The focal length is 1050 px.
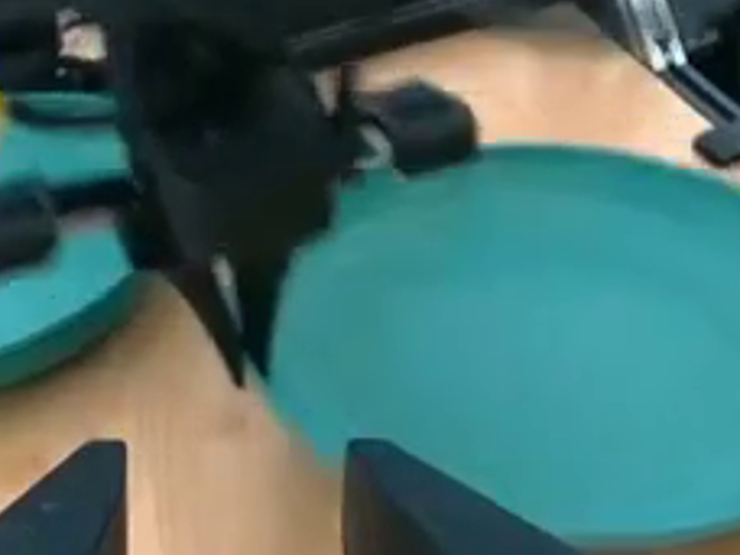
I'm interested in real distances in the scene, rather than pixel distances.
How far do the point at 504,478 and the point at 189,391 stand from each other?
0.153 m

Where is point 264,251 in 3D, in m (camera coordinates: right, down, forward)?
(-0.035, -0.008, 0.338)

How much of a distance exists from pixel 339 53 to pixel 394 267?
268 millimetres

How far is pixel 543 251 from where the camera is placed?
51.8cm

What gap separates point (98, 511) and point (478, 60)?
0.653 metres

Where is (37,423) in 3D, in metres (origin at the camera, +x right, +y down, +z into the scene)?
(-0.157, 0.069, 0.476)

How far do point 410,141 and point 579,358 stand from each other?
153mm

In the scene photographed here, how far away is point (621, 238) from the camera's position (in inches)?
20.24

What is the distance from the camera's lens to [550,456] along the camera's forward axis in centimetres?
42.5

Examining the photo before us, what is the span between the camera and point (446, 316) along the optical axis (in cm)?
49.3

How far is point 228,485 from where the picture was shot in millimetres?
436

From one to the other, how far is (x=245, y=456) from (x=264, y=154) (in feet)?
0.590

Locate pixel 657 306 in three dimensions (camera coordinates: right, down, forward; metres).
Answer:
(0.119, 0.013, 0.488)

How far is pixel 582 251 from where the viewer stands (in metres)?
0.514

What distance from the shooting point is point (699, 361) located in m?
0.462

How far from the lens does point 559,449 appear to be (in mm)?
428

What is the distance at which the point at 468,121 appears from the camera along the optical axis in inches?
14.42
